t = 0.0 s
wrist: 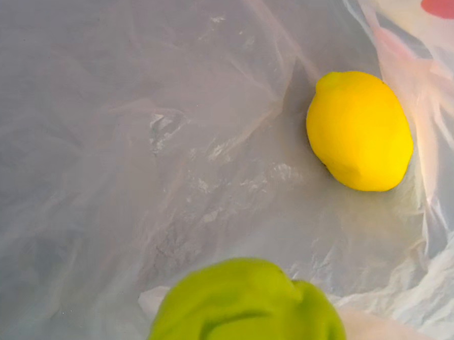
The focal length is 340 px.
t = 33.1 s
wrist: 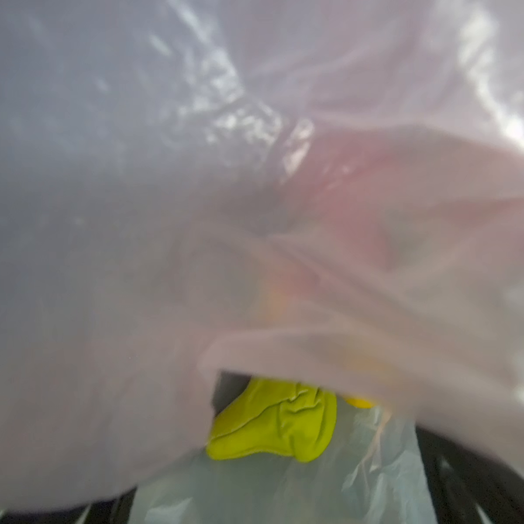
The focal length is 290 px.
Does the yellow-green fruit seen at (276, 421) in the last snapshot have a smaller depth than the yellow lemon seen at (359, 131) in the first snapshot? yes
